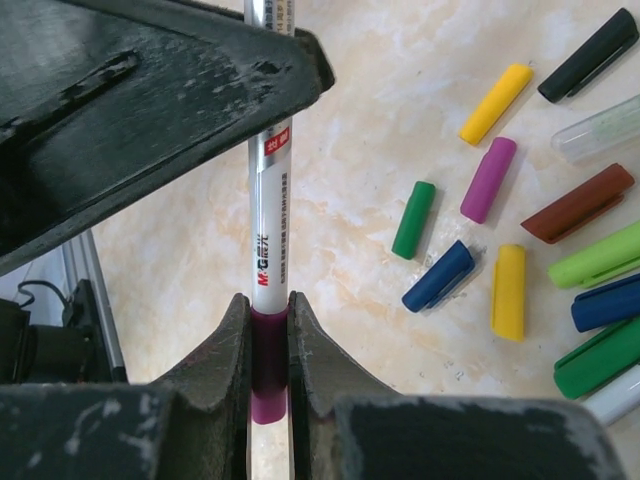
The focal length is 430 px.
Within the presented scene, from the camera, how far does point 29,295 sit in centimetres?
63.8

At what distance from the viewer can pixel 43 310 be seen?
59.0 cm

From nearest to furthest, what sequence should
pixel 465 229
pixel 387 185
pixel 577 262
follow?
pixel 577 262
pixel 465 229
pixel 387 185

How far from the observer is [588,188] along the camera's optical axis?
183mm

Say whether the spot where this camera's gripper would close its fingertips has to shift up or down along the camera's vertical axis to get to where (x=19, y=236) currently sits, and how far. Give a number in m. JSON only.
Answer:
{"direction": "up", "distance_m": 0.022}

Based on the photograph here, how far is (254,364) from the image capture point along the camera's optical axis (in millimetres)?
85

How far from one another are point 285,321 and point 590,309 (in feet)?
0.409

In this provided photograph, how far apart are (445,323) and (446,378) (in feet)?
0.086

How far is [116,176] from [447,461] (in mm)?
79

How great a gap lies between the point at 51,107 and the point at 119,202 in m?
0.022

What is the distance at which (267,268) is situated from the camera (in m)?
0.111

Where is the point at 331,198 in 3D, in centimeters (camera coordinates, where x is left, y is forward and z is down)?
(-0.7, 28.7, -2.7)

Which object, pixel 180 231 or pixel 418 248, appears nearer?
pixel 418 248

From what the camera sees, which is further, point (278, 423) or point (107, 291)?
point (107, 291)

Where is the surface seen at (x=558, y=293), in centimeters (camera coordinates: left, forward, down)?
(-10.0, 19.0, 2.3)

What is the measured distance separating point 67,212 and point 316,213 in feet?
0.697

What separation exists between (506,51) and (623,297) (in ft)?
0.443

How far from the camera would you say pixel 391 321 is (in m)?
0.238

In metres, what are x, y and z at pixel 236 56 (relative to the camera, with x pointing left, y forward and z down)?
(0.015, 0.078, -0.034)

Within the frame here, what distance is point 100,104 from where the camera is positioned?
0.263 ft

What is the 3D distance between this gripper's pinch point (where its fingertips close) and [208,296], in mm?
219

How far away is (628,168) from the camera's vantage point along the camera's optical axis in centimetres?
18.4

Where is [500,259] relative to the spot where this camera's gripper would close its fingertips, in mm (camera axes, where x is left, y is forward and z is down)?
(-96, 52, -13)

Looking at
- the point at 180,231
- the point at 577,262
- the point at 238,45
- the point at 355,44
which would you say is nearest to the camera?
the point at 238,45

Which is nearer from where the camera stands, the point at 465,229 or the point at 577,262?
the point at 577,262

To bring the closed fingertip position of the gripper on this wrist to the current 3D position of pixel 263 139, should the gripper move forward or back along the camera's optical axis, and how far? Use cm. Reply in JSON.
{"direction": "back", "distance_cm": 5.5}

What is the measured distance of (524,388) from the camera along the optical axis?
19.0 centimetres
